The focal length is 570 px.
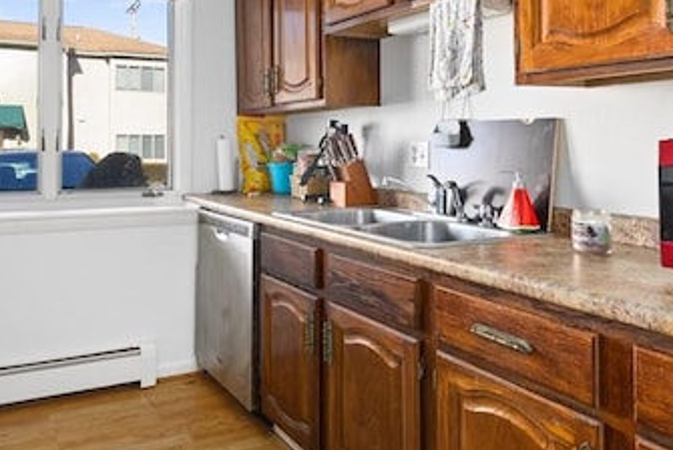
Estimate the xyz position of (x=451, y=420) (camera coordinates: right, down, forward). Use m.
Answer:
(0.26, 0.48, 1.56)

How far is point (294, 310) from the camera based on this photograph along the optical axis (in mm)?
2134

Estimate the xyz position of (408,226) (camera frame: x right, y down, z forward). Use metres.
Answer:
(0.25, -0.01, 2.29)

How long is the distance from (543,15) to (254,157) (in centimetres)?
186

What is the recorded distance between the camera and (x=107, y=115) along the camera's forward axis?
9.11ft

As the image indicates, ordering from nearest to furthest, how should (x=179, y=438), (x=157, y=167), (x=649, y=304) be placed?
(x=649, y=304), (x=179, y=438), (x=157, y=167)

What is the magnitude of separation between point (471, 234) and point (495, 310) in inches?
27.5

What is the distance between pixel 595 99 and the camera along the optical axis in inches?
73.4

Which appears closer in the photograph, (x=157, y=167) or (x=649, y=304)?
(x=649, y=304)

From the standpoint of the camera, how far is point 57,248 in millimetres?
2535

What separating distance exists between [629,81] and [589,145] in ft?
0.73

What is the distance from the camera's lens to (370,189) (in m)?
2.63

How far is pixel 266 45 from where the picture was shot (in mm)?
2748

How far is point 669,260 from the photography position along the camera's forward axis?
4.36 feet

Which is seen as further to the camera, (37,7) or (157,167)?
(157,167)

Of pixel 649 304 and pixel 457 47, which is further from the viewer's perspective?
pixel 457 47

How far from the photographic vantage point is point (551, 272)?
139 centimetres

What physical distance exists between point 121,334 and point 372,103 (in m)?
1.64

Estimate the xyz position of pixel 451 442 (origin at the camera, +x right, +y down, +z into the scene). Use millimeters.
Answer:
(262, 532, 1570)

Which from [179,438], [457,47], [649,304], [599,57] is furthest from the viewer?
[179,438]

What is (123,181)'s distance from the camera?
2864 millimetres

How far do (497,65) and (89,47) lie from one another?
6.28ft

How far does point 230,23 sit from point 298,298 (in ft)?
5.61
